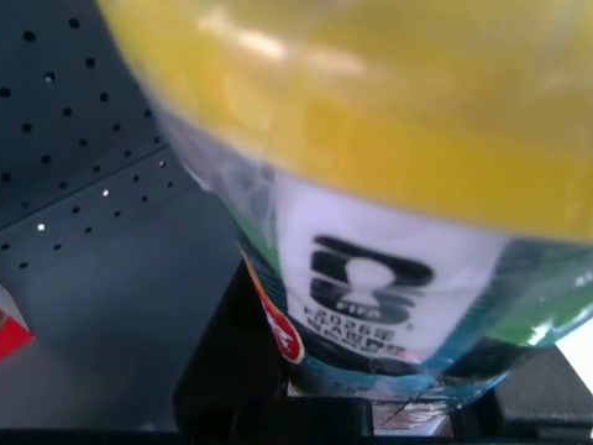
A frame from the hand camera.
(1) Which has the larger depth value, the surface at (87,408) or the surface at (140,265)? Answer in a sentence.
Solution: I'd go with the surface at (140,265).
(2) From this vantage point, how far off is the surface at (36,314), in mm? Tell me briefly.
Solution: 300 mm.
(3) Determine the distance from the surface at (140,265) to the surface at (38,273). (in mm) Answer in a sentence.
Solution: It's about 70 mm.
